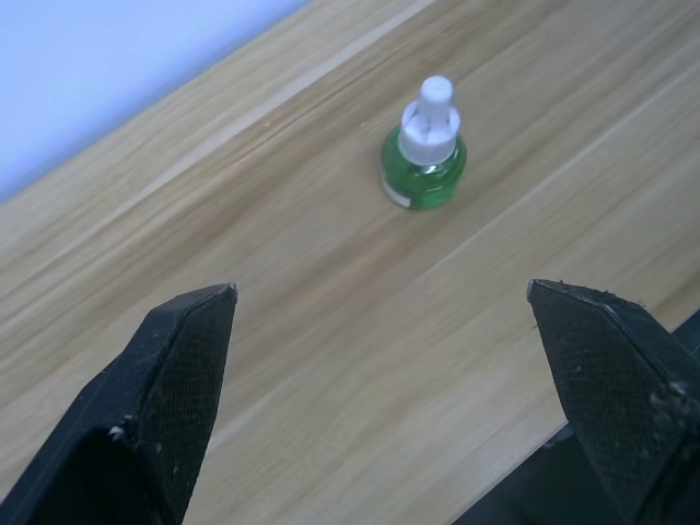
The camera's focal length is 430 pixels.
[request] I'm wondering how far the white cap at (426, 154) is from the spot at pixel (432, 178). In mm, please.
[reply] 18 millimeters
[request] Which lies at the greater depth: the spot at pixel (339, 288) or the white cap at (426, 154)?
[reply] the spot at pixel (339, 288)
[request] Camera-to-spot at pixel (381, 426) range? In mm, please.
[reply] 225 millimeters
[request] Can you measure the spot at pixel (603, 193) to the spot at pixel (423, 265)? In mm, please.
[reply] 112 millimeters
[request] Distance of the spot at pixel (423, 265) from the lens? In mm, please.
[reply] 244 millimeters
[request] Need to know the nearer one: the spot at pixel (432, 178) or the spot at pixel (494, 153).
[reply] the spot at pixel (432, 178)
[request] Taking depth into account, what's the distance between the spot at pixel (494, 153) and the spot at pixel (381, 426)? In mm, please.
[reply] 170 millimeters
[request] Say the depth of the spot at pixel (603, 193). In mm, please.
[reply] 245 millimeters
